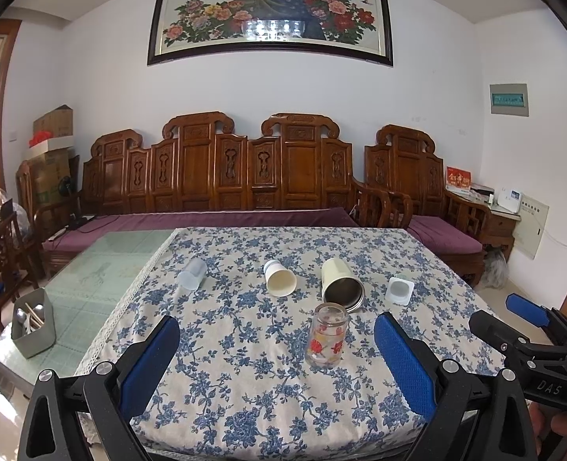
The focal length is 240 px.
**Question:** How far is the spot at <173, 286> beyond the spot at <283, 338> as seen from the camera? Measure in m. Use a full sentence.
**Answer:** Behind the spot at <283, 338>, at a greater camera distance, sits the spot at <173, 286>, by 0.14 m.

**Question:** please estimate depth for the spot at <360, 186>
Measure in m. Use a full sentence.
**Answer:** The estimated depth of the spot at <360, 186> from the camera is 1.37 m.

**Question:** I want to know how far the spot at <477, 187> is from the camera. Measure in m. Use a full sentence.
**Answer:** The spot at <477, 187> appears at a camera distance of 1.55 m.

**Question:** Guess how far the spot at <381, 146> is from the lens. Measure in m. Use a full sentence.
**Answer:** The picture puts the spot at <381, 146> at a depth of 1.57 m.

